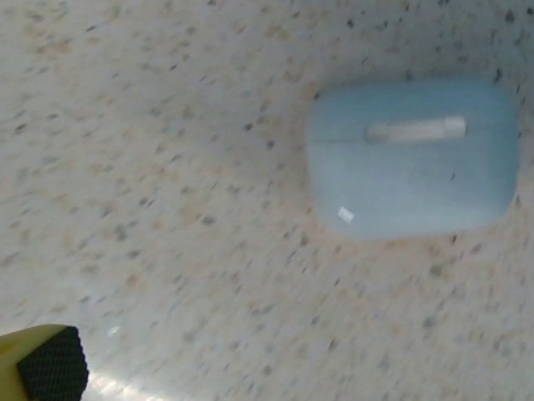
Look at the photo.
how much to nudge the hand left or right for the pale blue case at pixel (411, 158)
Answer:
Right: 2.5 cm
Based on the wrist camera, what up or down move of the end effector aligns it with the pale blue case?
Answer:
Up: 1.0 cm
